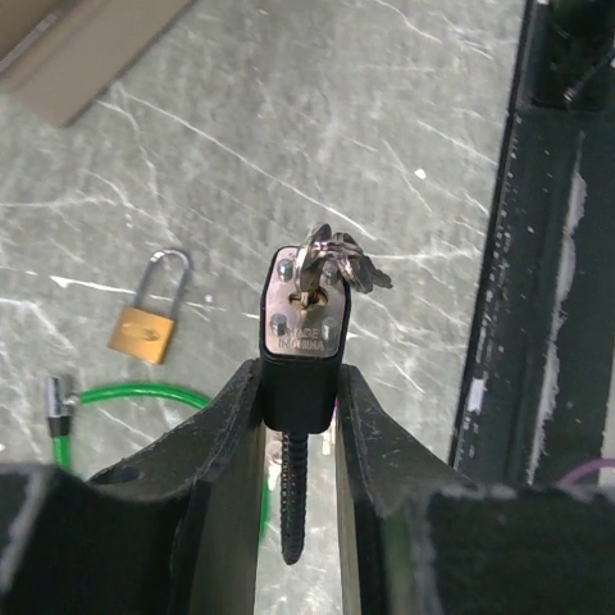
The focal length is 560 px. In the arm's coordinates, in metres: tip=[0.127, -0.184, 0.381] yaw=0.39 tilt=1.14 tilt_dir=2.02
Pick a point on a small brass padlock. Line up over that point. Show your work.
Small brass padlock: pixel (140, 336)
Going straight down, the gripper lands at: (306, 375)
Gap right in the picture ≈ -0.228 m
Gap up in the picture ≈ 0.086 m
Picture right, in the arm's axes = (cos(yaw), sin(yaw)) = (cos(0.39), sin(0.39)) = (0.925, 0.380)
Picture up, in the arm's axes = (-sin(yaw), cos(yaw)) = (-0.380, 0.925)
Move = gap right · picture right + gap up · picture up = -0.228 · (0.925, 0.380) + 0.086 · (-0.380, 0.925) = (-0.244, -0.007) m
New position = tip + move = (0.127, -0.184) + (-0.244, -0.007) = (-0.117, -0.191) m
Length of the move = √((-0.244)² + (-0.007)²) = 0.244 m
Lined up before moving (within 0.02 m)? 0.244 ≥ 0.02, so no
